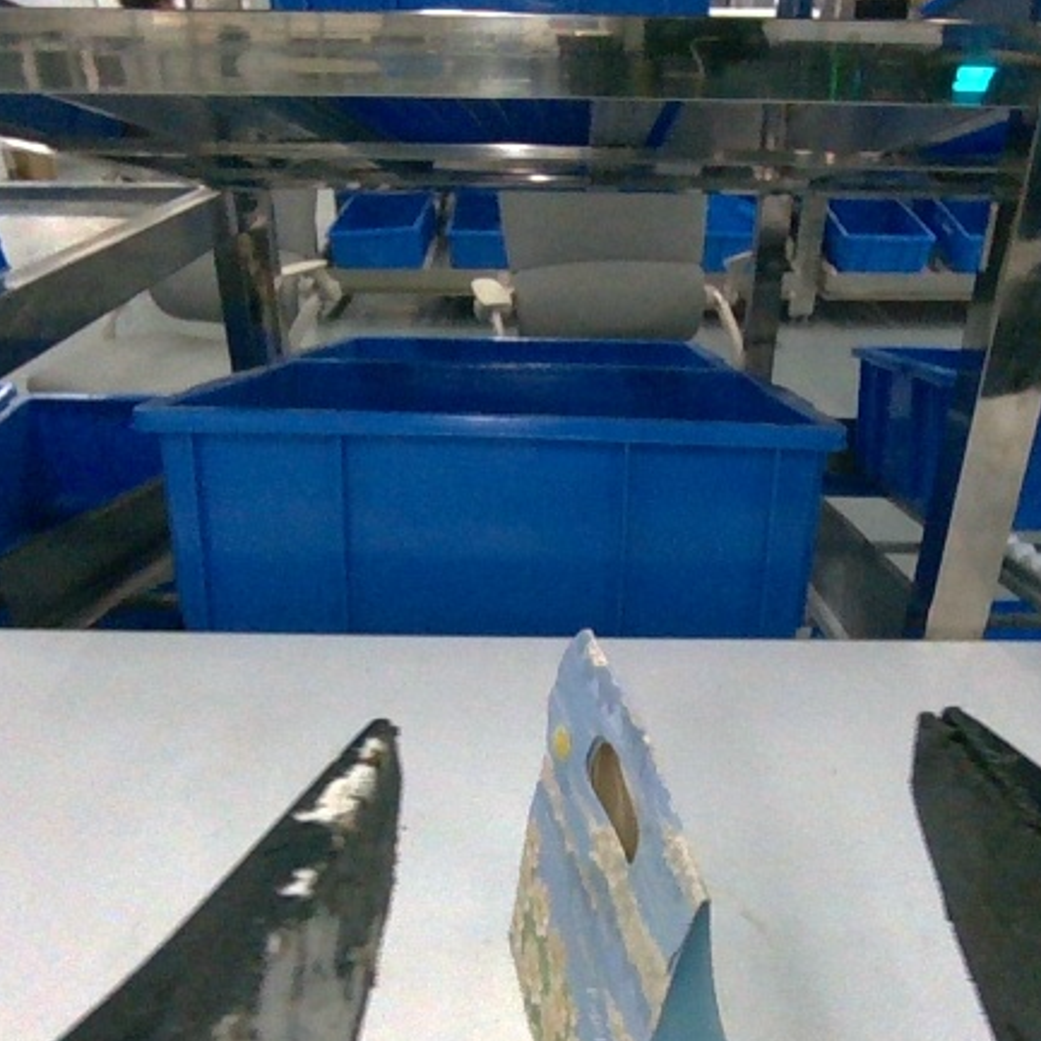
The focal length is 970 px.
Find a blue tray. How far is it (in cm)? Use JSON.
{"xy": [347, 494], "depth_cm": 64.0}
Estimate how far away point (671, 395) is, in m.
0.963
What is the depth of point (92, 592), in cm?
81.5
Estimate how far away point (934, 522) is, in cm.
60.1
